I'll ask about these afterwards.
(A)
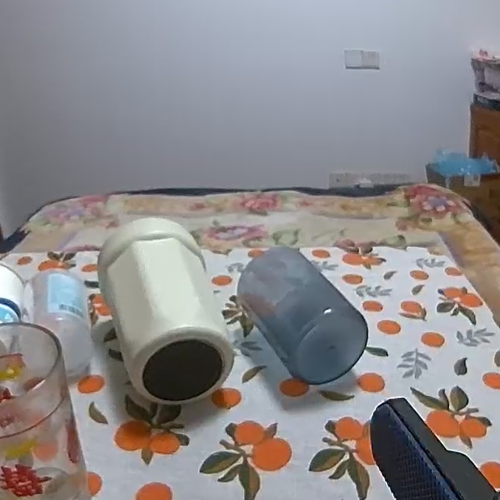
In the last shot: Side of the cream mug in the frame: left.
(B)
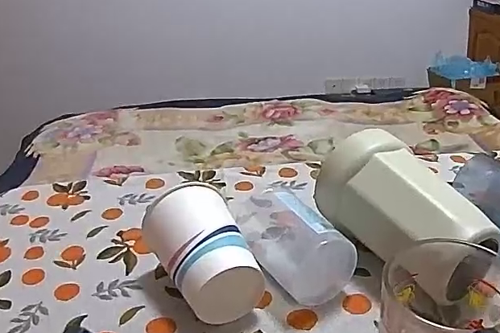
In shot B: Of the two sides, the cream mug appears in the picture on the right.
